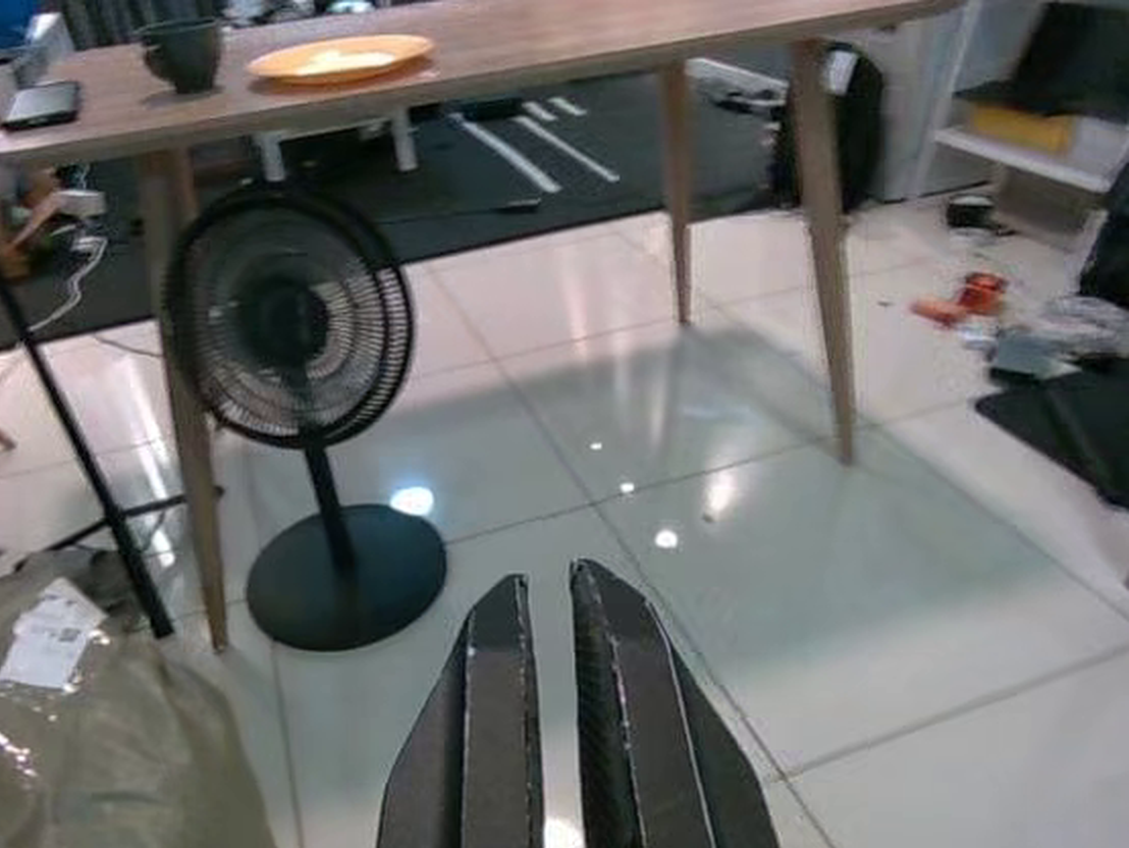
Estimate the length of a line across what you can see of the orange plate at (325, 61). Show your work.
Physical size ≈ 19.0 cm
Edge pixels: (252, 71), (430, 49)
Apparent size = √((430 - 252)² + (71 - 49)²) = 179 px
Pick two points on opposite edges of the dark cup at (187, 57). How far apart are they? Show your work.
Physical size ≈ 7.6 cm
Edge pixels: (145, 57), (221, 57)
Apparent size = 221 - 145 = 76 px
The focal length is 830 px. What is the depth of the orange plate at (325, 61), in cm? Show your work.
Depth = focal length · physical size / apparent size = 830 · 19.0 / 179 = 88.1 cm
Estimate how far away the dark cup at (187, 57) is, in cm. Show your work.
Depth = focal length · physical size / apparent size = 830 · 7.6 / 76 = 83.0 cm
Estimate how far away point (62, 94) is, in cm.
88.4
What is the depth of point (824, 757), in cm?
89.9
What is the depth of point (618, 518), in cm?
121.8
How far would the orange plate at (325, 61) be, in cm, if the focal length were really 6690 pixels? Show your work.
Depth = focal length · physical size / apparent size = 6690 · 19.0 / 179 = 710.1 cm
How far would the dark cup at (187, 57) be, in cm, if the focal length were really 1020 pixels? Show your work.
Depth = focal length · physical size / apparent size = 1020 · 7.6 / 76 = 102.0 cm
